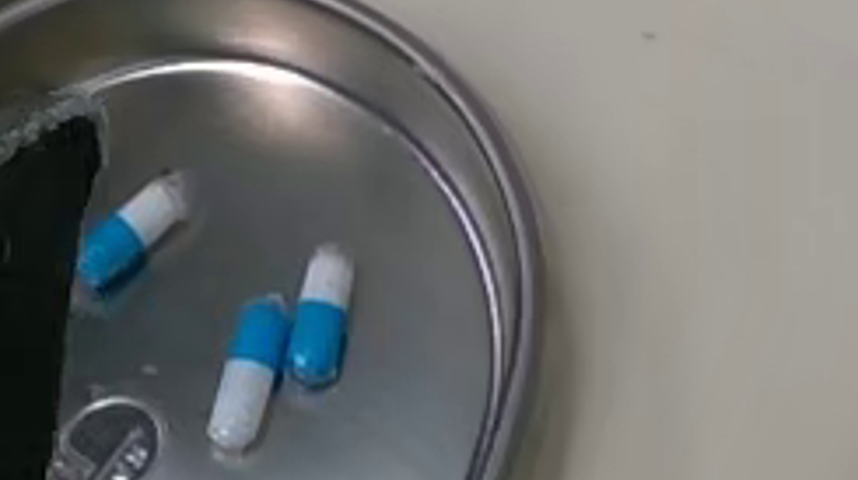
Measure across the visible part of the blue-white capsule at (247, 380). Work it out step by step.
True span ≈ 2.4 cm
Opposite edges: (224, 450), (276, 294)
Span in pixels = √((276 - 224)² + (450 - 294)²) = 164 px
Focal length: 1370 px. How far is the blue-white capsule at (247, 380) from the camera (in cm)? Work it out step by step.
Depth = focal length · true span / span in pixels = 1370 · 2.4 / 164 = 20.0 cm
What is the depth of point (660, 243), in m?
0.21
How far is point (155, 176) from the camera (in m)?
0.22
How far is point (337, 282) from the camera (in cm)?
20.5
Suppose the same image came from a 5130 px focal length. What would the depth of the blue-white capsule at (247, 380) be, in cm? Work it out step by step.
Depth = focal length · true span / span in pixels = 5130 · 2.4 / 164 = 75.1 cm
